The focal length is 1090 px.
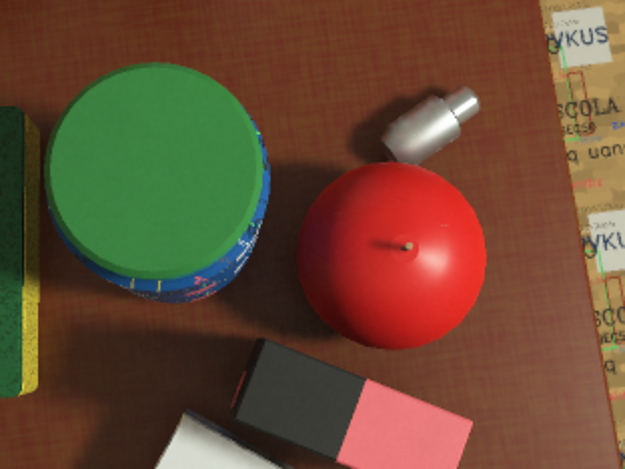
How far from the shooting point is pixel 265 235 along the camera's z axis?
1.455 ft

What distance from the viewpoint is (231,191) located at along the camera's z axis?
30.5 centimetres

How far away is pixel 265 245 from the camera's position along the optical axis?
0.443 metres

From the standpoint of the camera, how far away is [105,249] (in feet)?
0.987
